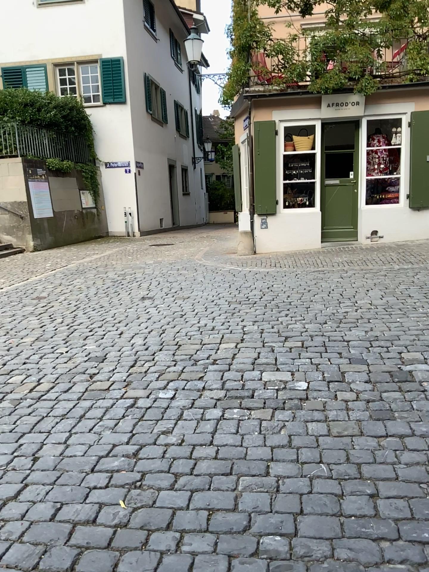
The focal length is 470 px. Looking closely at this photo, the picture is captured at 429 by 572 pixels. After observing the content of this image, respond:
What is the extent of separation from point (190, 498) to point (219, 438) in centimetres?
51

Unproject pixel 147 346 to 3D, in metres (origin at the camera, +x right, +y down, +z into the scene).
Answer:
(-0.59, 0.54, 4.12)

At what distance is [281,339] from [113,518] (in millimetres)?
2349

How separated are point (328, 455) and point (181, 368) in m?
1.51

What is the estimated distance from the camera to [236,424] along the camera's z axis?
2.67 metres

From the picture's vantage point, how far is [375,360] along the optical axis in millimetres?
3459

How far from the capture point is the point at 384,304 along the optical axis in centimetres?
491

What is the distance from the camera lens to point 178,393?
3.14 m

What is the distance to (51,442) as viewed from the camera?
261cm

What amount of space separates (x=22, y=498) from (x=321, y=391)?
5.91ft

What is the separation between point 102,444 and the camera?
2.55 m

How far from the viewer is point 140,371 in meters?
3.57

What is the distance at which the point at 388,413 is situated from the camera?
266cm

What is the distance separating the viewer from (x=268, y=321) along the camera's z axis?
15.0 ft

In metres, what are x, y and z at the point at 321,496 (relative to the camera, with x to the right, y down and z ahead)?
(0.45, 0.90, 2.01)

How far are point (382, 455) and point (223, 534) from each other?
89 centimetres

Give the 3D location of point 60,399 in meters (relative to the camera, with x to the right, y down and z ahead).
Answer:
(-1.03, 0.77, 3.16)

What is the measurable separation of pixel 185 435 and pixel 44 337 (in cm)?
257
